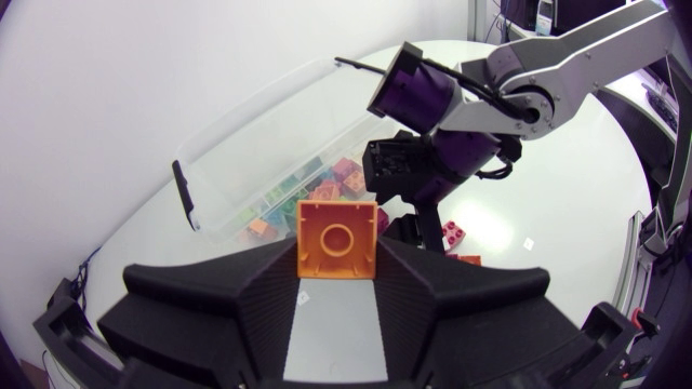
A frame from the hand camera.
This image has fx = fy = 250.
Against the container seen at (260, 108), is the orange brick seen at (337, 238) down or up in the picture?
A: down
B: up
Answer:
A
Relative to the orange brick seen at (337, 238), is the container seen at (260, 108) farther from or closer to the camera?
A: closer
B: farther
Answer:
B
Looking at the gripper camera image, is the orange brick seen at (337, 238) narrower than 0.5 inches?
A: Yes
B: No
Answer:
B
